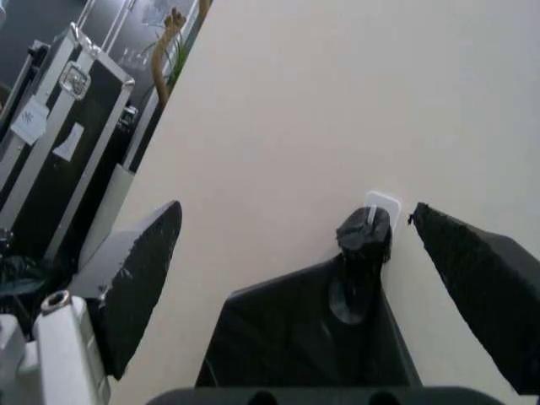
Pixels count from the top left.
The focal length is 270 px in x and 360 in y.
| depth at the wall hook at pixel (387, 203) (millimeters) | 382 |
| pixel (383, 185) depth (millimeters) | 396 |
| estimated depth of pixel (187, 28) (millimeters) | 1226 |
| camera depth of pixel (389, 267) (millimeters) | 361 |
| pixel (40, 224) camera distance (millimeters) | 969 |
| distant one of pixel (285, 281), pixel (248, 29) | pixel (248, 29) |
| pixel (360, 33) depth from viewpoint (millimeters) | 492 |
